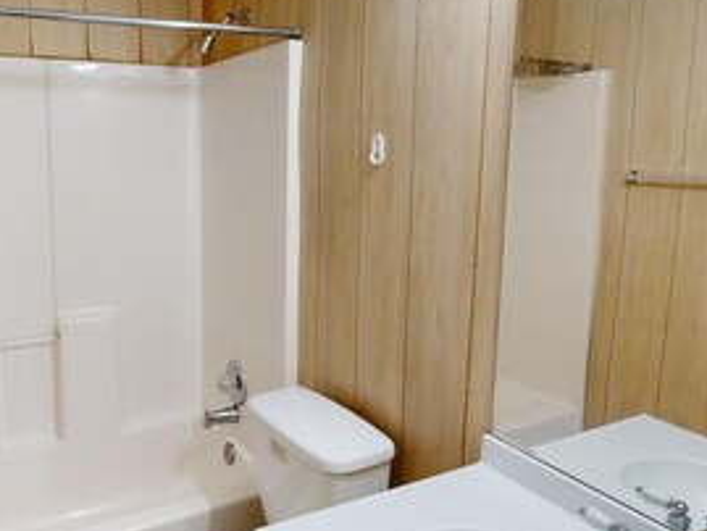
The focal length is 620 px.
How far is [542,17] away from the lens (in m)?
1.17

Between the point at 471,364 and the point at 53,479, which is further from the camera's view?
the point at 53,479

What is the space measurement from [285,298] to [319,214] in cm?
30

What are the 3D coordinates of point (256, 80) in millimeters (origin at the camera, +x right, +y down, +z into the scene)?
(-328, -604, 1937)

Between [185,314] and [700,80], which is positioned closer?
[700,80]

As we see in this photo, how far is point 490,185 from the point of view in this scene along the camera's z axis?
4.27ft

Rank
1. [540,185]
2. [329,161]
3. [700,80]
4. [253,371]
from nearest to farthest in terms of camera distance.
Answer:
[700,80], [540,185], [329,161], [253,371]

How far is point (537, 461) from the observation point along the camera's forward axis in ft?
4.02

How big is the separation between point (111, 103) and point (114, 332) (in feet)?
2.82

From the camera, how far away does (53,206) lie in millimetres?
2066

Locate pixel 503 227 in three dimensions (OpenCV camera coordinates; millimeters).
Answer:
(279, -81, 1289)

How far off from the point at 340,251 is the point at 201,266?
2.92 ft

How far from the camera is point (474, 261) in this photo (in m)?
1.35

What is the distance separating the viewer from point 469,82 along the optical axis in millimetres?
1312

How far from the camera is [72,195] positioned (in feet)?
6.89

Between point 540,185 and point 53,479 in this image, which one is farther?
point 53,479

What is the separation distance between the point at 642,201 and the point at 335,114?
0.84 m

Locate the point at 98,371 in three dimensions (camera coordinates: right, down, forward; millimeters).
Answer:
(-967, 397, 2208)

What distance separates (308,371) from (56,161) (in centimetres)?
116

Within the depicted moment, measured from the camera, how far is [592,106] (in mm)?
1144

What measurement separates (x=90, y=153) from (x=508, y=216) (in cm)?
154

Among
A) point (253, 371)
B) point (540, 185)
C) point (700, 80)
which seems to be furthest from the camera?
point (253, 371)

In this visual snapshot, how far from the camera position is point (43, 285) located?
2.09 metres
